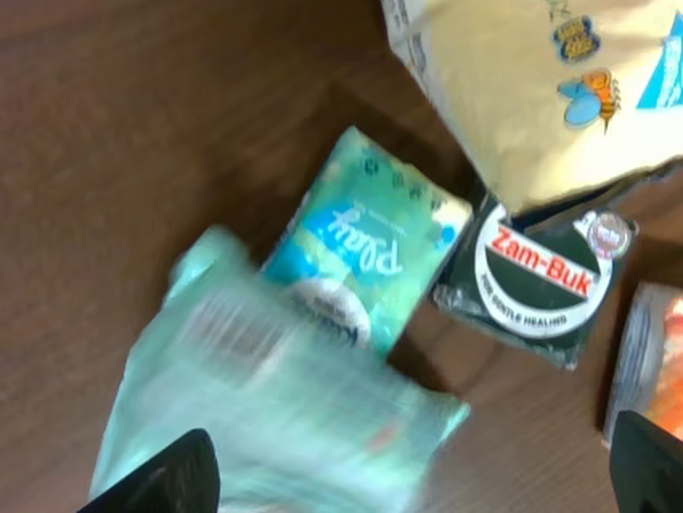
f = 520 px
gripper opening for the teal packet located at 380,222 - 0.05 m
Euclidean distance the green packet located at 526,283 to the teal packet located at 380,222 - 0.06 m
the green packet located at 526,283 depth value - 0.19 m
